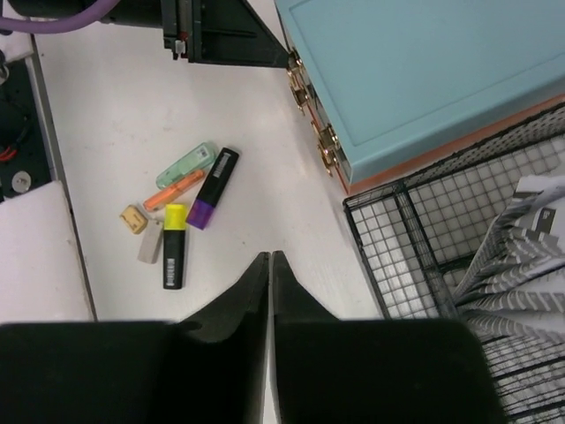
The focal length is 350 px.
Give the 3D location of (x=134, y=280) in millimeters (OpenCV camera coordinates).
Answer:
(-191, 84, 443)

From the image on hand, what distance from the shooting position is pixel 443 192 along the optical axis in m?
0.390

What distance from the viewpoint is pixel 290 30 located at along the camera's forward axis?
0.287 m

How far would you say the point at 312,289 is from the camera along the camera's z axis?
1.327ft

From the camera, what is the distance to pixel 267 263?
12.9 cm

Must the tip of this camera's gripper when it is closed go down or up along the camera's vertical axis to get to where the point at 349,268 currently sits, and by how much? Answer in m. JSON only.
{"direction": "down", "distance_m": 0.042}

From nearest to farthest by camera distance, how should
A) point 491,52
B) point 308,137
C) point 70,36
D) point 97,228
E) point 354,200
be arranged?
point 491,52, point 354,200, point 308,137, point 97,228, point 70,36

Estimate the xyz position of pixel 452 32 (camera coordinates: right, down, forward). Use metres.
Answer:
(0.130, -0.141, 0.267)

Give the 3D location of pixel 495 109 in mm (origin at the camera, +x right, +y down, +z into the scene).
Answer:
(162, -80, 264)

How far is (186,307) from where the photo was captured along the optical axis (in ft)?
1.402

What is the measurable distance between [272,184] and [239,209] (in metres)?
0.051

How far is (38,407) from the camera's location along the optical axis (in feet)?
0.096

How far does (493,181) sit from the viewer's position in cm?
38.2

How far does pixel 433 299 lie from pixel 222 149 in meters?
0.301

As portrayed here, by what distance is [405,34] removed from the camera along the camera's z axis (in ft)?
0.895

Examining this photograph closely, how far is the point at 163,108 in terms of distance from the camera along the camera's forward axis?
1.520 feet

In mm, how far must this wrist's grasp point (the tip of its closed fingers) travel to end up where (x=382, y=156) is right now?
156

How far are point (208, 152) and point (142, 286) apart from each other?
0.620 feet

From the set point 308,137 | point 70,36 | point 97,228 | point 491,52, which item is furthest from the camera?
point 70,36

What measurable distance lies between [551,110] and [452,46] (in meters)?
0.084

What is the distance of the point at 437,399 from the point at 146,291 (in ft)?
1.498

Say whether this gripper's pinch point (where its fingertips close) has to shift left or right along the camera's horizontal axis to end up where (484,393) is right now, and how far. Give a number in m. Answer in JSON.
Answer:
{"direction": "right", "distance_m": 0.022}

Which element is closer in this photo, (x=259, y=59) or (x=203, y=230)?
(x=259, y=59)

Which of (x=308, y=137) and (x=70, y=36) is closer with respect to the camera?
(x=308, y=137)

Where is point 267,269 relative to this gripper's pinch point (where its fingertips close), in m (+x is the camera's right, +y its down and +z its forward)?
(-0.001, 0.000, -0.028)

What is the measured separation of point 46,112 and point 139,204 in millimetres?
204

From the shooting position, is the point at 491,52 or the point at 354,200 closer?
the point at 491,52
